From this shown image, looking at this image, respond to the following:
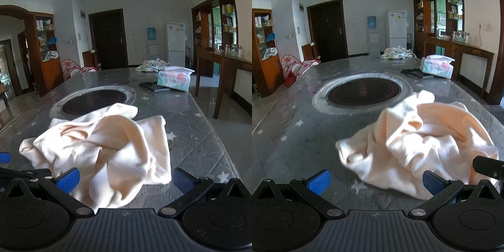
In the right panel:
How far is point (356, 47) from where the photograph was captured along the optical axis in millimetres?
3828

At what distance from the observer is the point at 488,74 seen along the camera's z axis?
151.5 centimetres

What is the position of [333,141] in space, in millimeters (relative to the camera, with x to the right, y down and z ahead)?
(-83, 29, 260)

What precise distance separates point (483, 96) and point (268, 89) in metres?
4.087

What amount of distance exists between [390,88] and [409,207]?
359 mm

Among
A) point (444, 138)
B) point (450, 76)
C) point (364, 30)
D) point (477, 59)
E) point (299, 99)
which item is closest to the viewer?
point (444, 138)

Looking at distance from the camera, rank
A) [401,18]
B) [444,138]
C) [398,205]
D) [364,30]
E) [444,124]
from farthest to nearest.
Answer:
1. [364,30]
2. [401,18]
3. [444,124]
4. [444,138]
5. [398,205]

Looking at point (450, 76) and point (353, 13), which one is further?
point (353, 13)

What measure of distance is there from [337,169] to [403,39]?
162.87 inches

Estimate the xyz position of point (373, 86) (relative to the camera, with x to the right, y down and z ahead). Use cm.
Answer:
(-1.5, -12.9, 46.5)

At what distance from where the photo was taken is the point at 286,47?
2.623 meters

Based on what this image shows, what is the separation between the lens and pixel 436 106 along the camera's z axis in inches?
10.41

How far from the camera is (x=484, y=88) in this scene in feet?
5.487

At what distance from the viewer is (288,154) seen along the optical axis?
236 millimetres

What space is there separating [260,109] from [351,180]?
2.930 m

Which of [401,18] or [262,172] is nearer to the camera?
[262,172]

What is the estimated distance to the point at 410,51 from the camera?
0.894 metres

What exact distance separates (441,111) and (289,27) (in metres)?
3.868

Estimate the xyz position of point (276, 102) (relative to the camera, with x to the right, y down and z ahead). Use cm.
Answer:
(-38.8, -9.8, 45.1)

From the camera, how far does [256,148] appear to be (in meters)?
0.255

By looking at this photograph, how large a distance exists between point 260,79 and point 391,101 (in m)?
3.326

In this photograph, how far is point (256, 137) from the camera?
0.945ft

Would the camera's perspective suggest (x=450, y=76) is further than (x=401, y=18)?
No
